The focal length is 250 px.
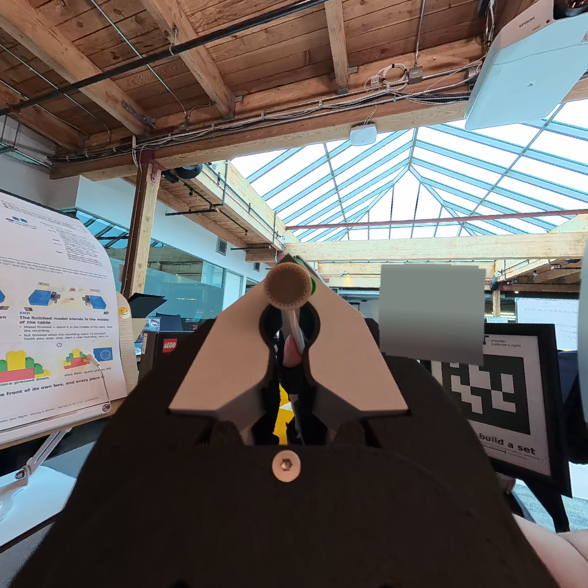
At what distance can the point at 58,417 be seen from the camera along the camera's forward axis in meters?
0.35

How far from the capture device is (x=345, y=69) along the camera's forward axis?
2.17 metres

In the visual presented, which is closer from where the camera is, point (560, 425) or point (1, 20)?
point (560, 425)

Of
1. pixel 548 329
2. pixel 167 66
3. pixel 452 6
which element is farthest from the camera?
pixel 167 66

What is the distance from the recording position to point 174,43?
6.474ft

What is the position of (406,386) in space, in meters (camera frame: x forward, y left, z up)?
(0.070, -0.032, -0.026)

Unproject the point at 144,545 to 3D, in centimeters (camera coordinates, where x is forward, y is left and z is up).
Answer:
(4.1, 2.5, -4.1)

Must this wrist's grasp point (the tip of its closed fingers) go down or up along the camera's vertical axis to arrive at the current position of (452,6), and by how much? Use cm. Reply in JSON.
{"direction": "up", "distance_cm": 217.4}

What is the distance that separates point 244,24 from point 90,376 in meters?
2.37

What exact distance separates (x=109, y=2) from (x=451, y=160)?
5561 mm

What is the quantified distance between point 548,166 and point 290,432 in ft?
22.20

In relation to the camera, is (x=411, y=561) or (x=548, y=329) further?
(x=548, y=329)

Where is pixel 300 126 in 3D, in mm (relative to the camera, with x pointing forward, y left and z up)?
(2490, -63, 1692)

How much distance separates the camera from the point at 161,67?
249.8 cm

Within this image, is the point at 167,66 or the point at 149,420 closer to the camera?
the point at 149,420

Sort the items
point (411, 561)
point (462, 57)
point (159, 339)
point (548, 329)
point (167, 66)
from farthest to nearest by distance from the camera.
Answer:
point (167, 66), point (462, 57), point (548, 329), point (159, 339), point (411, 561)

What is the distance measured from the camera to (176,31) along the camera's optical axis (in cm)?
195.1

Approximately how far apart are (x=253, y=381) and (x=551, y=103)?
2730 mm

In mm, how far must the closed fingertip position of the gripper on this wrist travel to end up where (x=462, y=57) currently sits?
3071

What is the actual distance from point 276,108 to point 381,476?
3.23m

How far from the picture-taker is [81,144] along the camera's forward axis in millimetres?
3542

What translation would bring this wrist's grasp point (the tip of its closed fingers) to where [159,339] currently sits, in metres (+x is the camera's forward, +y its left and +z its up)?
(0.290, 0.242, -0.097)

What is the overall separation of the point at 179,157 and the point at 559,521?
393.3 cm

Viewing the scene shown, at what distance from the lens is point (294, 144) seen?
8.730 ft

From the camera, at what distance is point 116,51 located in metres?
2.38

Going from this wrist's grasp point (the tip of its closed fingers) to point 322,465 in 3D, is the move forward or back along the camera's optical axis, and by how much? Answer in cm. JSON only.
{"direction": "back", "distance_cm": 10.3}

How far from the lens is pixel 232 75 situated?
2.52m
